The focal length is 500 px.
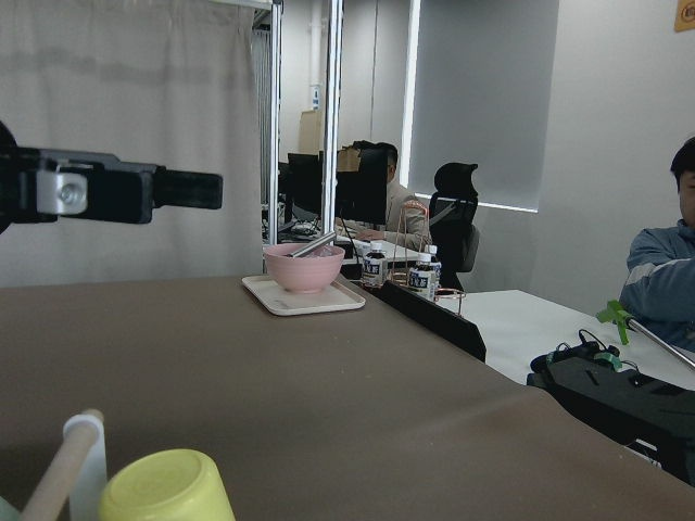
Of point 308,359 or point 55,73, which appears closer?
point 308,359

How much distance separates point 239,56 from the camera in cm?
179.6

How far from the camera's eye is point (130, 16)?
163.8 cm

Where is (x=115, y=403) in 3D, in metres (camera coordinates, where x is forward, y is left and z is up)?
(0.585, 0.272, -0.168)

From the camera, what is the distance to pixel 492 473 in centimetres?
49.1

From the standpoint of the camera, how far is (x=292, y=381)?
65.1 centimetres

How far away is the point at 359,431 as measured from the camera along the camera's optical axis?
0.551m

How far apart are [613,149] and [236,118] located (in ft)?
6.477

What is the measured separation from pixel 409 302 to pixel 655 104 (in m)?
2.202

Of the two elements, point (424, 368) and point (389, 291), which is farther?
point (389, 291)

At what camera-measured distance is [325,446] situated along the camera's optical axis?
0.523 metres

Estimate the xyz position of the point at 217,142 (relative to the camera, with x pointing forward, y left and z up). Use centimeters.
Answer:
(182.7, 47.7, 42.3)

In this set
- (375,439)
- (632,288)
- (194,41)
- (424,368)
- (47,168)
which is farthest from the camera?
(194,41)

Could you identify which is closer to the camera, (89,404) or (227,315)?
(89,404)

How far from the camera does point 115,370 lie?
0.661 meters

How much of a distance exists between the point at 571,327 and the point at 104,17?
1662 millimetres

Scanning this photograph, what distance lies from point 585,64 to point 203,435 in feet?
9.631

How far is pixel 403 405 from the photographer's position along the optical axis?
0.606 m

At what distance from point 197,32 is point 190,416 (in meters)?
1.544

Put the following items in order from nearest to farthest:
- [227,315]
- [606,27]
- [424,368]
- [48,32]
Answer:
[424,368] < [227,315] < [48,32] < [606,27]

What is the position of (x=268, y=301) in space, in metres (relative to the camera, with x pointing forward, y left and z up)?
(0.929, 0.148, -0.078)

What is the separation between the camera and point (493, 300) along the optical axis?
1.306 metres

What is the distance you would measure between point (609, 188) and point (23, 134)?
2651 mm
